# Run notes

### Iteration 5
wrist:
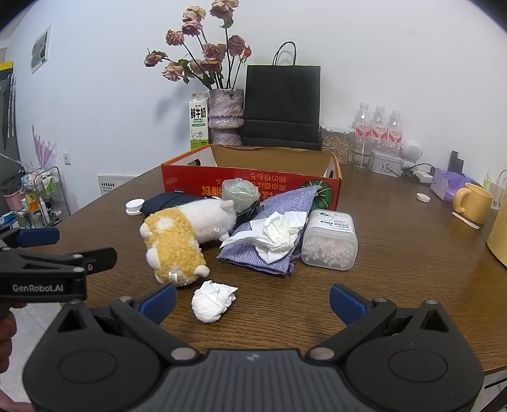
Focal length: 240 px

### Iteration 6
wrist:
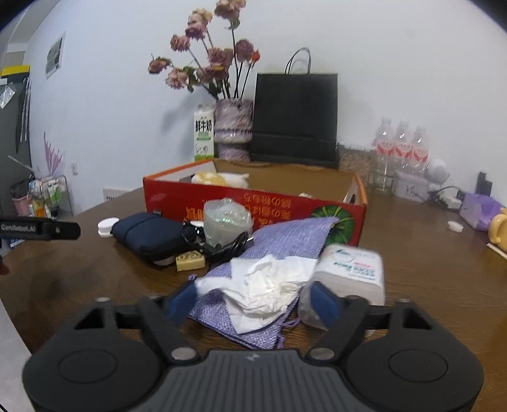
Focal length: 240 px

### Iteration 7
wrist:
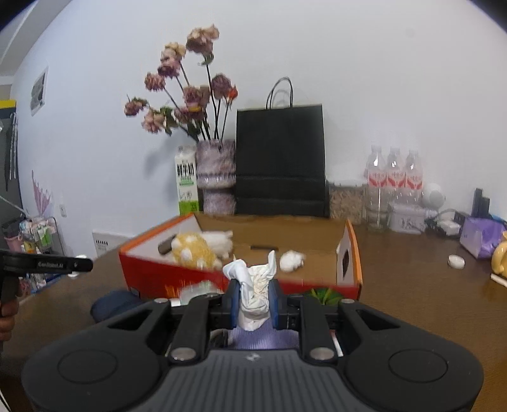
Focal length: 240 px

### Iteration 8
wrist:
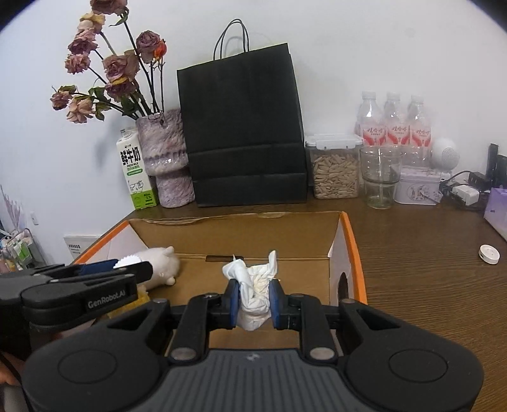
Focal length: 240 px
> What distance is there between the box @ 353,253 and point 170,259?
around 0.23 m
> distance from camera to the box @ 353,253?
around 0.19 m
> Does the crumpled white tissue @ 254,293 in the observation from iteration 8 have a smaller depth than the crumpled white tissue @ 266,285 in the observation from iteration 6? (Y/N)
Y
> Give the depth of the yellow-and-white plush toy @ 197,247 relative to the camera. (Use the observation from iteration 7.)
around 0.38 m
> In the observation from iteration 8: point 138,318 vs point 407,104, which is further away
point 407,104
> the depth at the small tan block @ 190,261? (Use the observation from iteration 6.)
around 0.25 m
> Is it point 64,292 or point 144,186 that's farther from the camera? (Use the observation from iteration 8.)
point 144,186
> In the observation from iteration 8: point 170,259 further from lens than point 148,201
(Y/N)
N
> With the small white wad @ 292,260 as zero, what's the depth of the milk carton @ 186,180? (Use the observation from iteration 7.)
around 0.37 m
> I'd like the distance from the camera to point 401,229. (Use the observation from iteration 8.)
around 0.34 m
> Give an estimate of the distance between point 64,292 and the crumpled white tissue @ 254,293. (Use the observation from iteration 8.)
around 0.12 m
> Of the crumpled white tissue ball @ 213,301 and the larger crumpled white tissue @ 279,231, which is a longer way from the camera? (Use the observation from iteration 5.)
the larger crumpled white tissue
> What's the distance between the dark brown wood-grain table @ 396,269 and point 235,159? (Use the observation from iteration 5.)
around 0.49 m
